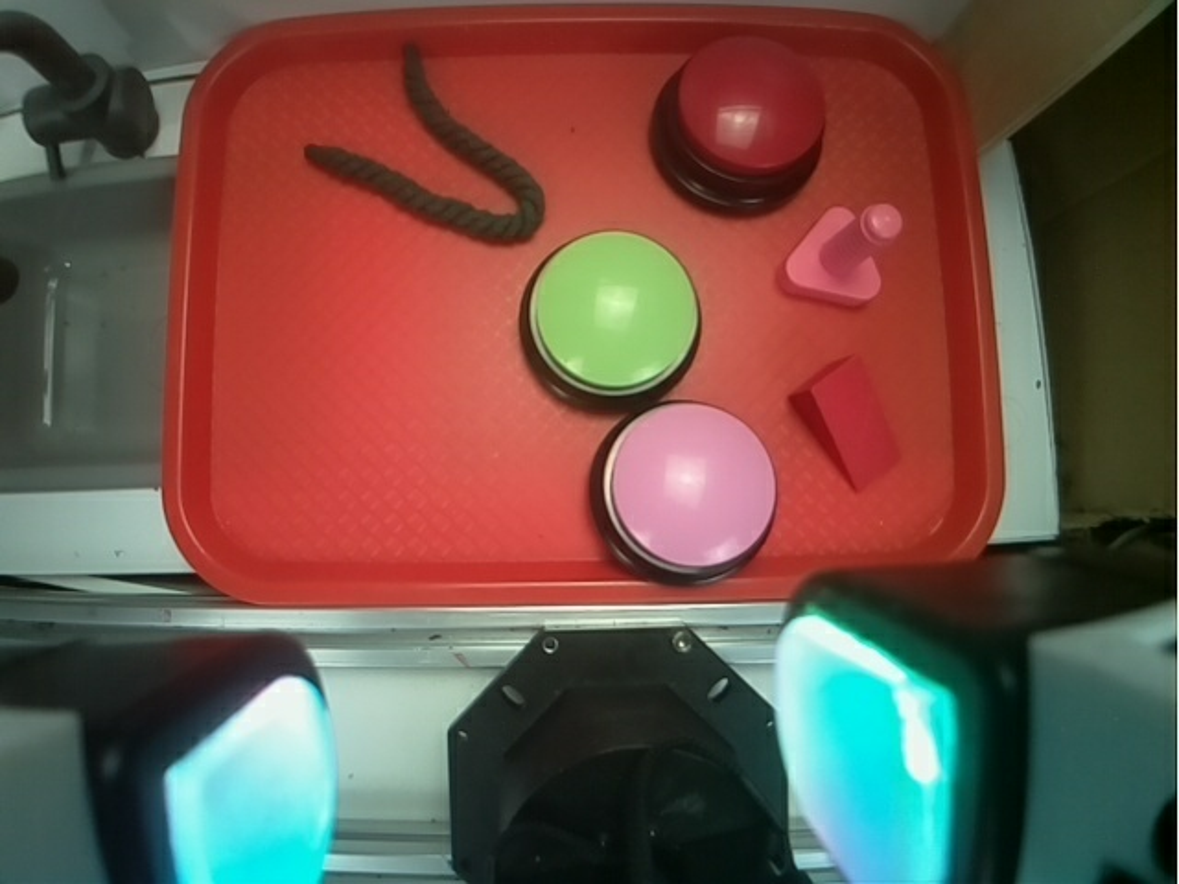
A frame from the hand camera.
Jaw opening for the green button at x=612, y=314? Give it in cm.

around 7.7 cm

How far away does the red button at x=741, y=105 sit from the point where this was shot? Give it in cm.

around 27.9 cm

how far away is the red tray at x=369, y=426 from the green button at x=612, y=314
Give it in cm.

around 13.0 cm

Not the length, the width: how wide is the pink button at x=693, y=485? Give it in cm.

around 7.7 cm

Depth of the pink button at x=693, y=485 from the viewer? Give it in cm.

around 26.4 cm

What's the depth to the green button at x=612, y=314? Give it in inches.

around 10.6 in

